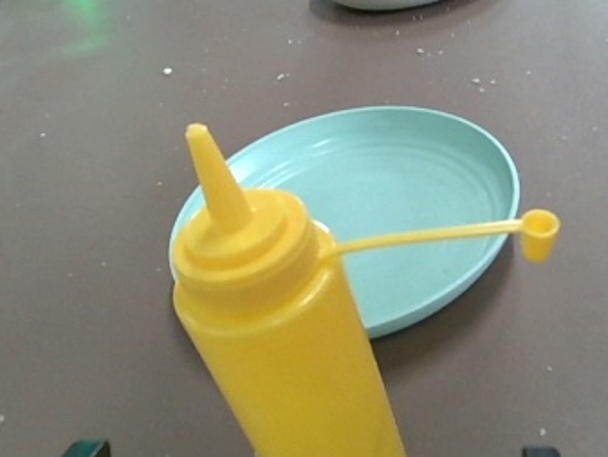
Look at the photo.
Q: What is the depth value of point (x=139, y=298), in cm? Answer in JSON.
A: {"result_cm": 41.6}
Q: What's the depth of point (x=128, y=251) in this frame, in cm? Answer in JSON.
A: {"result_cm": 45.4}
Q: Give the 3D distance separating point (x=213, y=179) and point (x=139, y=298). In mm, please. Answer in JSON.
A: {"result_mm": 256}
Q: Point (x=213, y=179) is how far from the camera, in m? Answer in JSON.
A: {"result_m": 0.176}
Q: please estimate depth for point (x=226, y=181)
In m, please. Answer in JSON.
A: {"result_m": 0.177}
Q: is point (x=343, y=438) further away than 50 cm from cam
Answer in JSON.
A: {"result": false}
